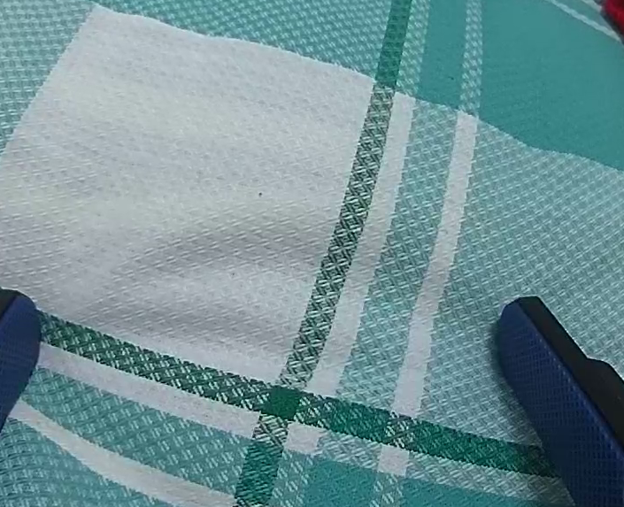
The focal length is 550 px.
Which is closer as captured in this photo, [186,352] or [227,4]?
[186,352]

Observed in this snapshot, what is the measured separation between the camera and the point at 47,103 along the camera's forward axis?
97 millimetres

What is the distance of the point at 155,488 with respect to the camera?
71mm

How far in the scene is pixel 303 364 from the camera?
0.082m

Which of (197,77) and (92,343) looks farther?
(197,77)

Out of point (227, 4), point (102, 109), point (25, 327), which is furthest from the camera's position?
point (227, 4)

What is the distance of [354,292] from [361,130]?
0.035 m

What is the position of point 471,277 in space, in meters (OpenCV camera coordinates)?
(0.028, 0.005, 0.094)

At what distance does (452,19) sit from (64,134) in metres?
0.102

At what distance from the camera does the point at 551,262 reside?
0.325 feet

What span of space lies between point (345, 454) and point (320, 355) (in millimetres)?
16

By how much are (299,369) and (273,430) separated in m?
0.010

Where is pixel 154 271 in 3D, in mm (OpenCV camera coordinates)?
(-25, 3, 85)

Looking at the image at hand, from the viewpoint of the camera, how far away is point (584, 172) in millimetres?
113

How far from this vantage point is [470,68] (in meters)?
0.123

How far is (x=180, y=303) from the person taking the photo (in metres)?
0.083

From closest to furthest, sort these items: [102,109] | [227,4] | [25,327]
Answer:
[25,327] → [102,109] → [227,4]

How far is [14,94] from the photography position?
3.80 inches

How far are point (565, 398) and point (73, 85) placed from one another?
0.349ft

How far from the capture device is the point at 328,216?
0.312 ft

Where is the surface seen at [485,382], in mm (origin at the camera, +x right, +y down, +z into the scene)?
(29, 22, 87)

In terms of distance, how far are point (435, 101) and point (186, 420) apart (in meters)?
0.082
